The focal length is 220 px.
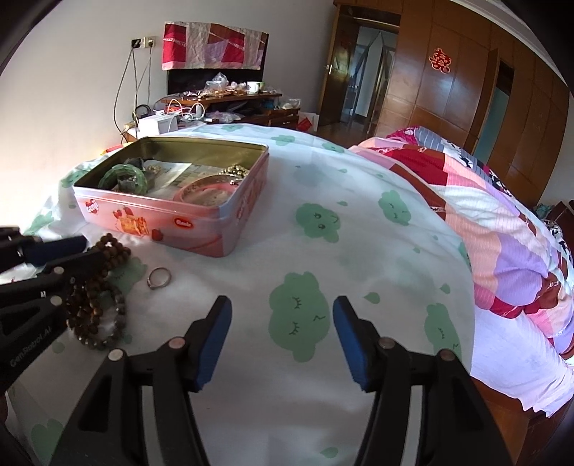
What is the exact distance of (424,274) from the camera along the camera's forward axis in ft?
0.586

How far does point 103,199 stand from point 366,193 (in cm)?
30.9

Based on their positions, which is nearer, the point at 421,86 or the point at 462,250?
the point at 462,250

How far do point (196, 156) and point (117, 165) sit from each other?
0.373 ft

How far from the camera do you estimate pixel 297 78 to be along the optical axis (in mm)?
2037

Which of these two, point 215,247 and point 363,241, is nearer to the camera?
point 215,247

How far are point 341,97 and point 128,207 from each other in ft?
12.986

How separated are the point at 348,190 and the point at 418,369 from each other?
0.825 ft

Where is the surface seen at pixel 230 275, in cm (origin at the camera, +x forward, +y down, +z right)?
(16.3, 2.4, -3.8)

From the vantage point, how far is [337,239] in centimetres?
20.3

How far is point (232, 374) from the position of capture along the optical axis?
11.0 cm

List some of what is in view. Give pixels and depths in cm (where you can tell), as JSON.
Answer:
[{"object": "cluttered wooden desk", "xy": [222, 100], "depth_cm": 110.6}, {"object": "patchwork quilt", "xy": [502, 251]}, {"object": "sheet", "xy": [358, 251], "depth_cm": 19.5}, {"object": "tin", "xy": [201, 237], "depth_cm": 16.1}, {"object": "ring", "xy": [159, 278]}]

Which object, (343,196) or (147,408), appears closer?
(147,408)

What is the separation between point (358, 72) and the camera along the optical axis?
10.056 feet

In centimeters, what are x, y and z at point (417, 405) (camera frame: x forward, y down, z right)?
(9.4, 10.7, 9.1)

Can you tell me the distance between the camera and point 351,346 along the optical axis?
3.17 inches

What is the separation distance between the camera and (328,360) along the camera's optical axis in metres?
0.121

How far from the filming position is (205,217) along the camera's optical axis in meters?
0.148
